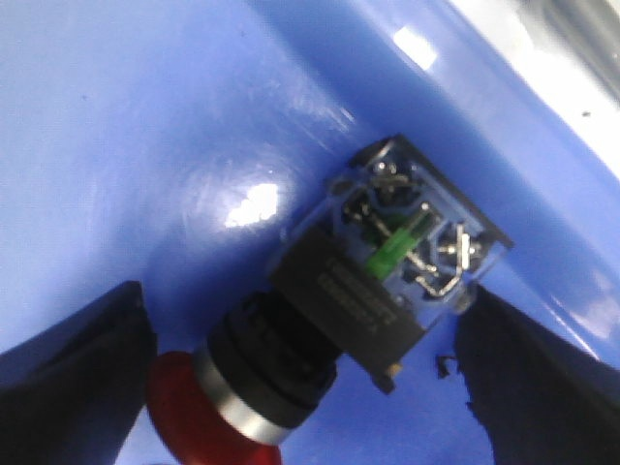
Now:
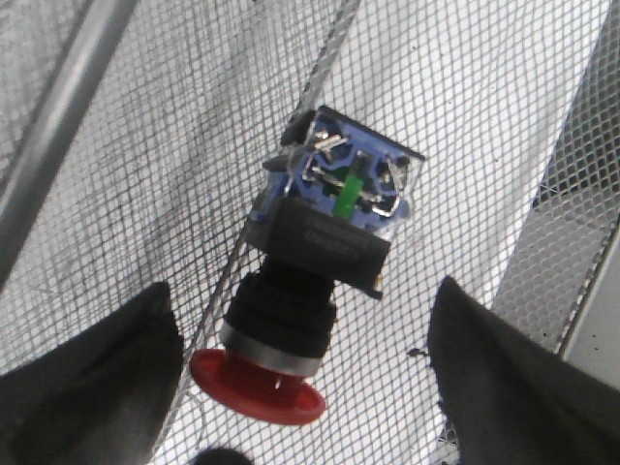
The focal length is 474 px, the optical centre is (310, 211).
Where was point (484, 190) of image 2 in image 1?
out of view
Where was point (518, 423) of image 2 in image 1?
on the gripper
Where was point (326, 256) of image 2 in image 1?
moved
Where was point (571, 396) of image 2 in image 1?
on the gripper
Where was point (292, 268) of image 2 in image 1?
moved
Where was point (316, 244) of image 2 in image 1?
moved
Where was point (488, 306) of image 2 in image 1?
out of view
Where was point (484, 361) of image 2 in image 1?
on the gripper
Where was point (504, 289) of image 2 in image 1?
out of view
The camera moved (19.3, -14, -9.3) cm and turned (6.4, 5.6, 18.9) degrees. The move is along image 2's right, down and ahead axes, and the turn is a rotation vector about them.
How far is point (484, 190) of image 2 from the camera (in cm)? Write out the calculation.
Match in image 1: out of view, so can't triangulate
Estimated depth ≈ 24.7 cm
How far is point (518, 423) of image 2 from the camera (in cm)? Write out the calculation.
Match in image 1: it moves with the camera, so can't triangulate
Estimated depth ≈ 8.0 cm
